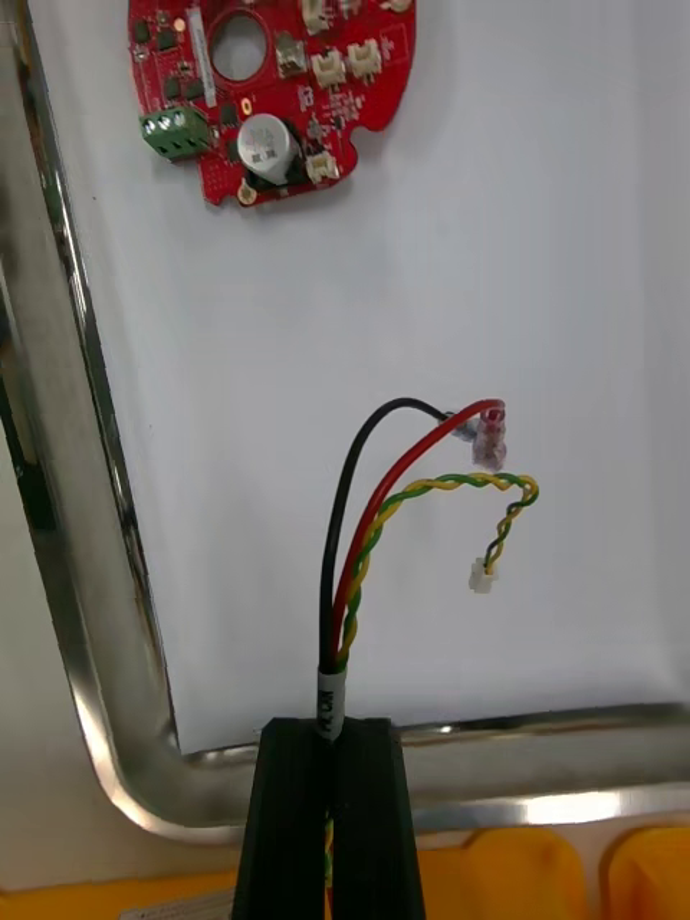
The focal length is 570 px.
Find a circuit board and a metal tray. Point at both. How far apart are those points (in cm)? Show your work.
Circuit board: at (316, 75), depth ~ 16.3 cm
Metal tray: at (94, 567), depth ~ 19.4 cm
Gap across the image ~ 16.7 cm
Depth gap = 19.4 - 16.3 = 3.1 cm
Straight-line distance = sqrt(gap across the image**2 + depth gap**2) = sqrt(16.7**2 + 3.1**2) = 17.0 cm
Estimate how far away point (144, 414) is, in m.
0.20
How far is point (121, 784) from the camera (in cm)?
20.0
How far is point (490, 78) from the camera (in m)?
0.18
